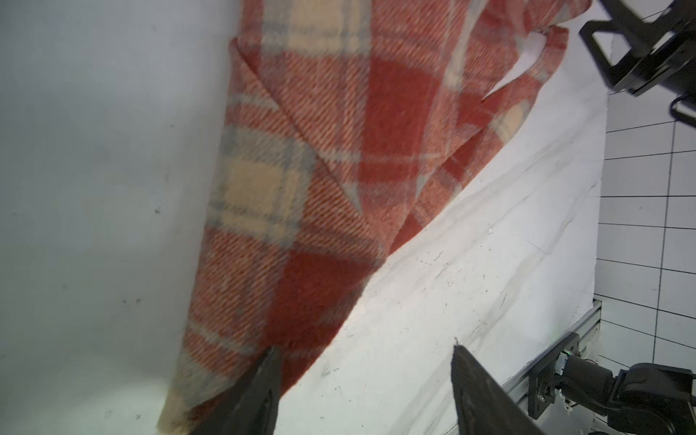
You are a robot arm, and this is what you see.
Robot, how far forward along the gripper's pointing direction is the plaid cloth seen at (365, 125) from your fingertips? The plaid cloth seen at (365, 125): 4.9 cm.
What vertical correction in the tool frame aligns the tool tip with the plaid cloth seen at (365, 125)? It's 7.3 cm up.
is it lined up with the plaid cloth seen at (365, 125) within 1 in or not nope
